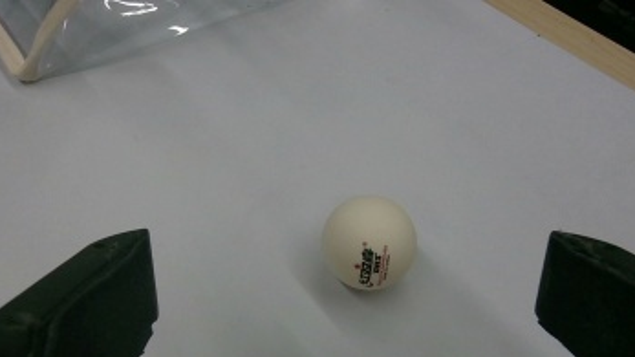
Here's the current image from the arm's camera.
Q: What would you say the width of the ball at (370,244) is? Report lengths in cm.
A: Close to 3.7cm.
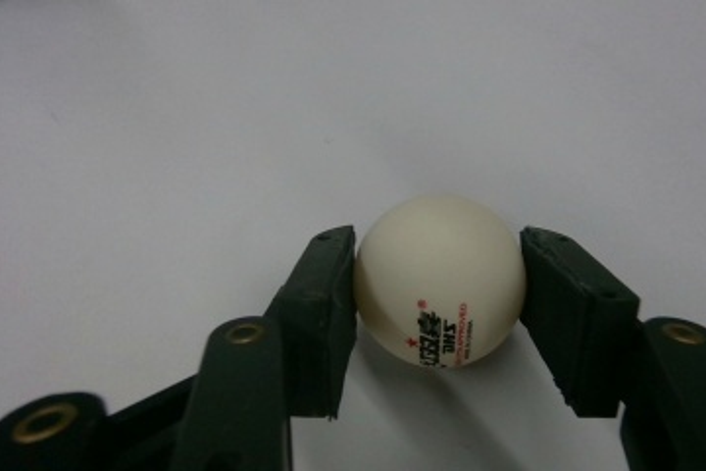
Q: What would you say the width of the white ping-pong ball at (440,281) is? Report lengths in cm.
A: Close to 3.4cm.
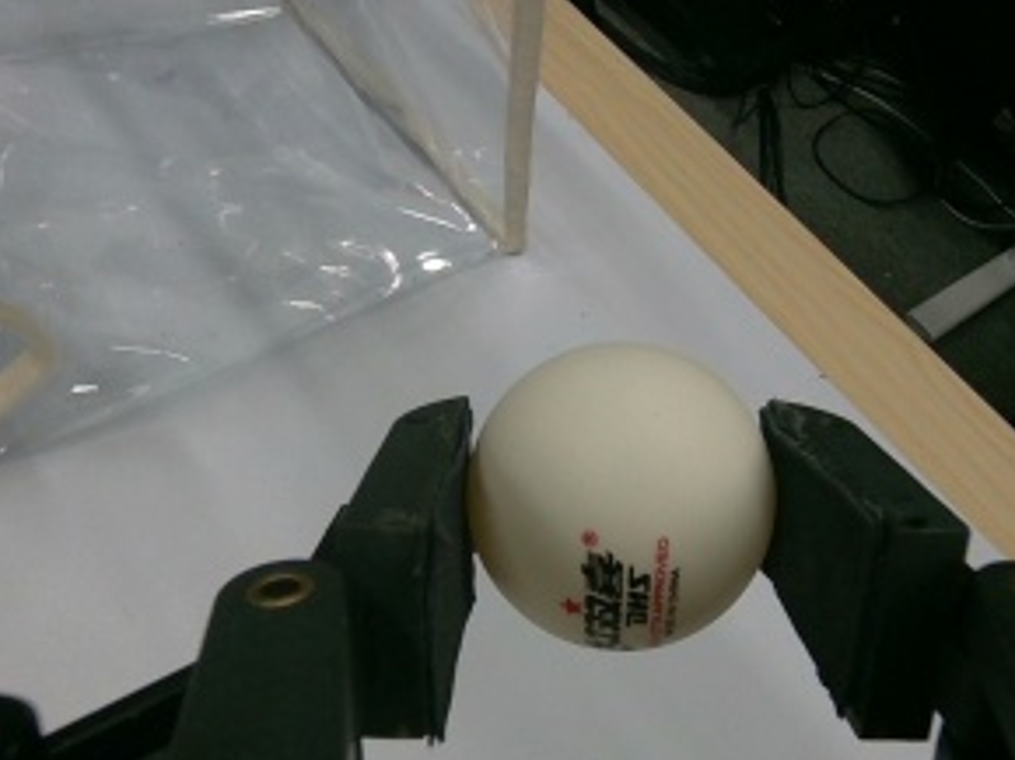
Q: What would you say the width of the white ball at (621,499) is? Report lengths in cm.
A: Close to 3.5cm.
